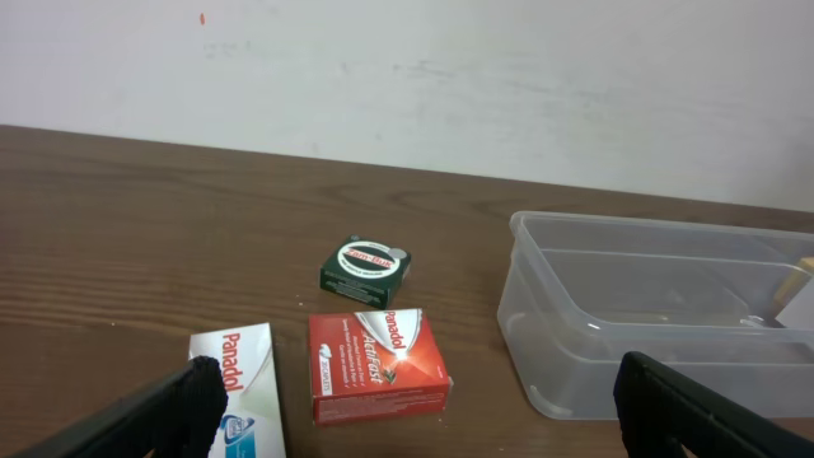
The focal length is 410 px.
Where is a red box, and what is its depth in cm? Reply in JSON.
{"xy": [379, 379], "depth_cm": 25.9}
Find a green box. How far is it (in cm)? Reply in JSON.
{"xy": [365, 269], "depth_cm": 36.0}
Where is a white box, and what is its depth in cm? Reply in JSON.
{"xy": [249, 431], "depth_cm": 22.1}
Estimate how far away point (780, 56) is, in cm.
56.4
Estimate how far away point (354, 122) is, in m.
0.581
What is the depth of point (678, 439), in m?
0.075
